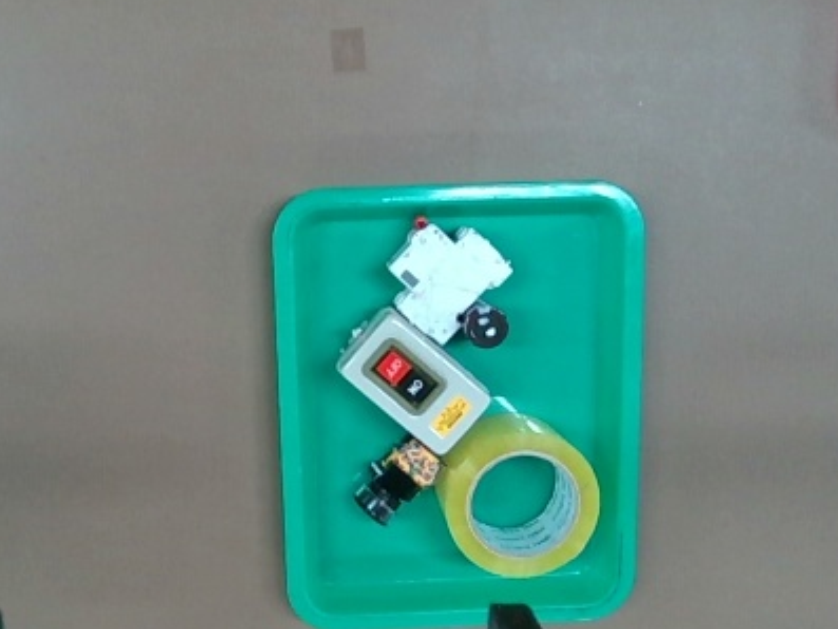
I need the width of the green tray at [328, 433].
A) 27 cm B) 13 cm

A

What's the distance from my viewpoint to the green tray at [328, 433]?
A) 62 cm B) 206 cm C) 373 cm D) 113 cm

A

